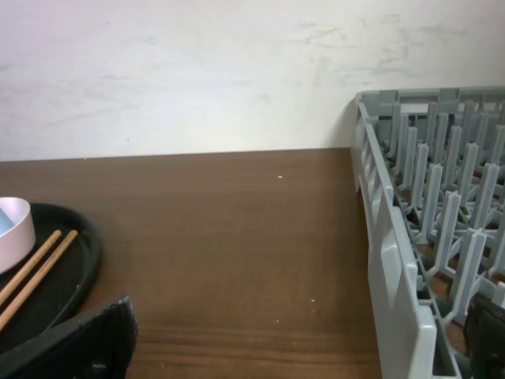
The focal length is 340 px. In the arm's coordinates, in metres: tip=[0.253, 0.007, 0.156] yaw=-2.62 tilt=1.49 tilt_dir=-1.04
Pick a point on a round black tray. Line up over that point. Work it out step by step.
Round black tray: at (49, 306)
Going straight down, the gripper lands: below the image
Gap right in the image: about -0.246 m
Gap up in the image: about 0.158 m
Image right, in the arm's axes = (cos(yaw), sin(yaw)) = (cos(-2.62), sin(-2.62)) = (-0.867, -0.498)
Image up, in the arm's axes = (-sin(yaw), cos(yaw)) = (0.498, -0.867)
Move = gap right * image right + gap up * image up = -0.246 * (-0.867, -0.498) + 0.158 * (0.498, -0.867) = (0.292, -0.014) m
Goal = tip + move = (0.253, 0.007) + (0.292, -0.014) = (0.545, -0.007) m
Distance to move = sqrt(0.292^2 + (-0.014)^2) = 0.292 m
Lined up already (within 0.02 m)? 0.292 >= 0.02, so no
